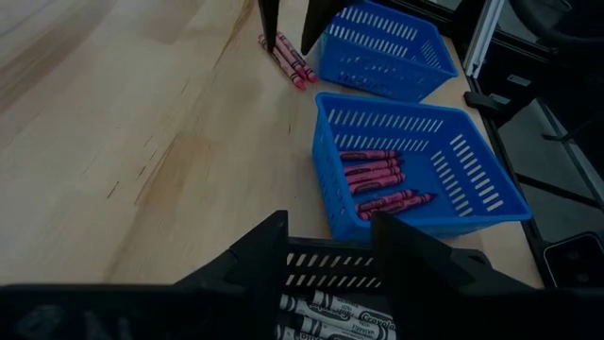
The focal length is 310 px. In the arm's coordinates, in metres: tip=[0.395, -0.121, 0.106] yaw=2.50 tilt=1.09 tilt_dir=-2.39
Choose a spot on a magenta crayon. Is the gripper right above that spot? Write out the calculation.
Magenta crayon: pixel (401, 195)
Going straight down, the gripper lands at: (266, 313)
Offset right in the picture ≈ 0.109 m
Offset up in the picture ≈ 0.104 m
Picture right, in the arm's axes = (cos(yaw), sin(yaw)) = (cos(2.50), sin(2.50)) = (-0.801, 0.598)
Picture up, in the arm's axes = (-sin(yaw), cos(yaw)) = (-0.598, -0.801)
Move = offset right × picture right + offset up × picture up = 0.109 × (-0.801, 0.598) + 0.104 × (-0.598, -0.801) = (-0.150, -0.018) m
Target = tip + move = (0.395, -0.121) + (-0.150, -0.018) = (0.245, -0.139) m
Distance to move = √((-0.150)² + (-0.018)²) = 0.151 m
Lined up (within 0.02 m)? 0.151 ≥ 0.02, so no
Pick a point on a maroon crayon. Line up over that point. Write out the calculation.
Maroon crayon: pixel (360, 155)
Going straight down, the gripper lands at: (266, 313)
Offset right in the picture ≈ 0.071 m
Offset up in the picture ≈ 0.138 m
Picture right, in the arm's axes = (cos(yaw), sin(yaw)) = (cos(2.50), sin(2.50)) = (-0.801, 0.598)
Picture up, in the arm's axes = (-sin(yaw), cos(yaw)) = (-0.598, -0.801)
Move = offset right × picture right + offset up × picture up = 0.071 × (-0.801, 0.598) + 0.138 × (-0.598, -0.801) = (-0.139, -0.068) m
Target = tip + move = (0.395, -0.121) + (-0.139, -0.068) = (0.256, -0.189) m
Distance to move = √((-0.139)² + (-0.068)²) = 0.155 m
Lined up to begin with (within 0.02 m)? 0.155 ≥ 0.02, so no
